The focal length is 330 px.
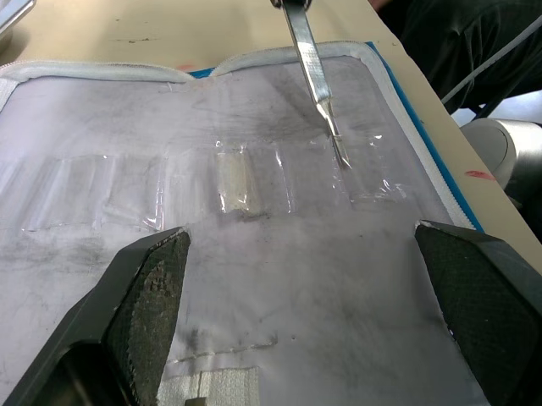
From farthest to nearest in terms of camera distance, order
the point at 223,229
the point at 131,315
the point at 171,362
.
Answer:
the point at 223,229
the point at 171,362
the point at 131,315

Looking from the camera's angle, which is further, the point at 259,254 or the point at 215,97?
the point at 215,97

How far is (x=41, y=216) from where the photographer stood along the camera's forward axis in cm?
11.1

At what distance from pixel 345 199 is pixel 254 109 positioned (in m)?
0.06

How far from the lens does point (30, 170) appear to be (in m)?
0.12

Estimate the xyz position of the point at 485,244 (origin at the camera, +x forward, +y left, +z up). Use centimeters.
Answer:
(7.2, -4.7, -1.0)

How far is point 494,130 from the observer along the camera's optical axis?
312 millimetres

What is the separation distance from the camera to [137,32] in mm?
213

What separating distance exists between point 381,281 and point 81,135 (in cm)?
12.8

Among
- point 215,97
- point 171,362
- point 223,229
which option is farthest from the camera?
point 215,97

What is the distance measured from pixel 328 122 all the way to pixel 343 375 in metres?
0.09

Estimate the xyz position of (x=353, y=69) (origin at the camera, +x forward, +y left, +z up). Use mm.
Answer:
(154, -38, 61)

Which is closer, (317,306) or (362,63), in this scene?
(317,306)

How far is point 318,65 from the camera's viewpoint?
0.424 feet

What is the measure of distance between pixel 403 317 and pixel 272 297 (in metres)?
0.04

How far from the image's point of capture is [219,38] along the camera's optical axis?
0.20 metres

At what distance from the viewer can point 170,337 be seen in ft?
0.26

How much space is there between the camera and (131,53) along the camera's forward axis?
192mm

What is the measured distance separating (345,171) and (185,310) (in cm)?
7.1

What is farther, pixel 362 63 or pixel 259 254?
pixel 362 63

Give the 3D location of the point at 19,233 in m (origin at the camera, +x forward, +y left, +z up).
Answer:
(0.106, 0.081, -0.010)

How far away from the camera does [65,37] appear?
210 millimetres

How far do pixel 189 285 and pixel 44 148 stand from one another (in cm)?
8.6
